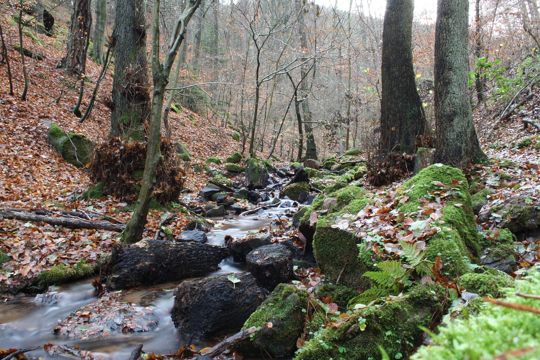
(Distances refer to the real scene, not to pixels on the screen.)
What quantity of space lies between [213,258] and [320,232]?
2.30 m

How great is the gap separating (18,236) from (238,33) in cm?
1632

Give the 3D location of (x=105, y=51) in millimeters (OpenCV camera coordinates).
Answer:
(-12457, -9726, 24529)

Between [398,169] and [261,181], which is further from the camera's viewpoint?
[261,181]

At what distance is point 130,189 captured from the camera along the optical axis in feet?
26.1

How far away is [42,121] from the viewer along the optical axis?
462 inches

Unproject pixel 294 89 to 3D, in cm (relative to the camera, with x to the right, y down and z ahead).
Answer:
(139, -511, 1828)

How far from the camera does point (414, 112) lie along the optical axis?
8704 millimetres

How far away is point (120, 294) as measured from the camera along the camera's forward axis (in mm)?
4701

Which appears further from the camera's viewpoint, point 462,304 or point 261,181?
point 261,181

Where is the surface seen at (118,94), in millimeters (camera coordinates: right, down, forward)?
(-4220, -2367, 8992)

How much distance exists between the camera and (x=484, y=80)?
49.4ft

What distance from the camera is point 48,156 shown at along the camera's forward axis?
10.2m

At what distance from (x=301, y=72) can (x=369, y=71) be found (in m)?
5.49

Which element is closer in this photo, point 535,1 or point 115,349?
point 115,349

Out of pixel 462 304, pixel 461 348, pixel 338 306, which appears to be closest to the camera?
pixel 461 348

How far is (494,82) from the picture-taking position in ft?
48.5

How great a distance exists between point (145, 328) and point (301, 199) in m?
7.88

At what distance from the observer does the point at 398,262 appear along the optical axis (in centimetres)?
278

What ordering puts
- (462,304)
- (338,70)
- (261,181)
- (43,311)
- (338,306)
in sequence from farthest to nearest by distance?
1. (338,70)
2. (261,181)
3. (43,311)
4. (338,306)
5. (462,304)

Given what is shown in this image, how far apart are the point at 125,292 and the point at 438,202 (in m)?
4.49

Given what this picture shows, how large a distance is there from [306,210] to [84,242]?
4260 mm

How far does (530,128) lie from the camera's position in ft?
31.0
